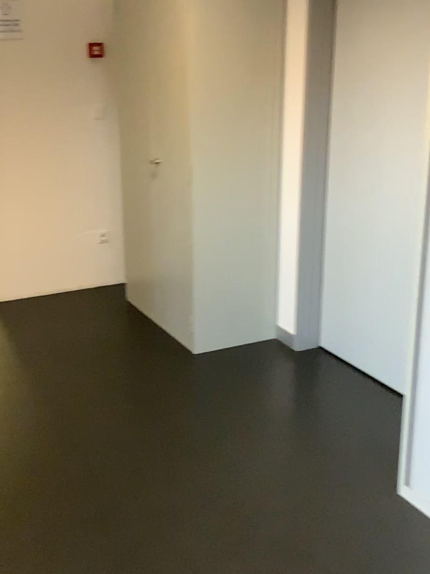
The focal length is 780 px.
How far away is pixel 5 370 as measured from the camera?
387 cm

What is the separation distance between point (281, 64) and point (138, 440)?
1938mm

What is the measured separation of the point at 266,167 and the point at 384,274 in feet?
2.75

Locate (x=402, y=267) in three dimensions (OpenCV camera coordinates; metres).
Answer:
(0.82, -0.09, 3.48)

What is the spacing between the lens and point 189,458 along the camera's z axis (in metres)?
3.10

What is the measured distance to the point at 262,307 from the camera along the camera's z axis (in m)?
4.25

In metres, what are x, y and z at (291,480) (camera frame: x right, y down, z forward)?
(0.29, 0.72, 2.95)

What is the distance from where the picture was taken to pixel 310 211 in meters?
3.95

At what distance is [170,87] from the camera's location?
3830 millimetres

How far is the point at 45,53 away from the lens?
4.63 metres

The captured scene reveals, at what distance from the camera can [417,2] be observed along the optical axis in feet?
10.3

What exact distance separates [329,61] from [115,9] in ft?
5.01

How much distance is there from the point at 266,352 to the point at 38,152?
6.24ft

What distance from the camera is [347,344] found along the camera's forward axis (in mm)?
3979

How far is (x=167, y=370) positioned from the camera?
3.91 metres

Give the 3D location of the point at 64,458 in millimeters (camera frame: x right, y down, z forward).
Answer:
(-597, 678, 3078)
